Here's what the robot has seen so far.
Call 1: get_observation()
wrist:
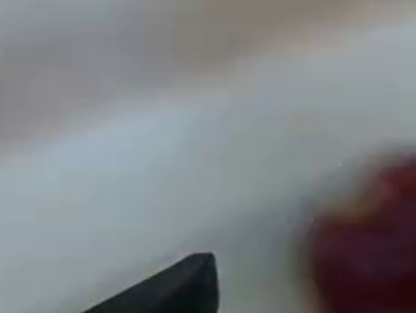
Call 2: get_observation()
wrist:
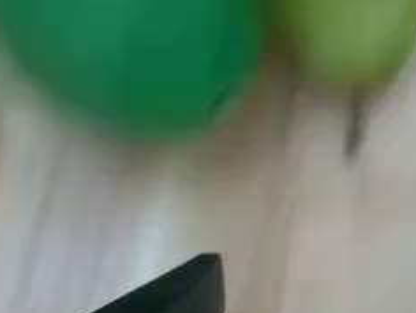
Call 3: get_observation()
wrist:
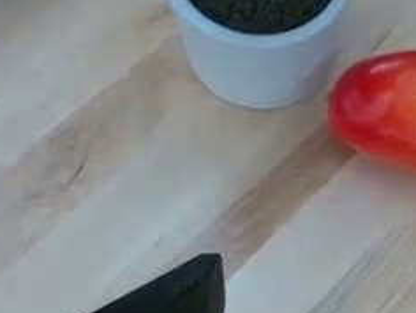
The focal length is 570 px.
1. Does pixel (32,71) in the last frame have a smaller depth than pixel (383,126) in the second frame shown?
No
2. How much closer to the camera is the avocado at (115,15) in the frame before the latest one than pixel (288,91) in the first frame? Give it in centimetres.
3.9 cm
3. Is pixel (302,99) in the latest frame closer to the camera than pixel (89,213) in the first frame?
No
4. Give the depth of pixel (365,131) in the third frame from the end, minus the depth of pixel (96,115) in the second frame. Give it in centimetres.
2.5 cm
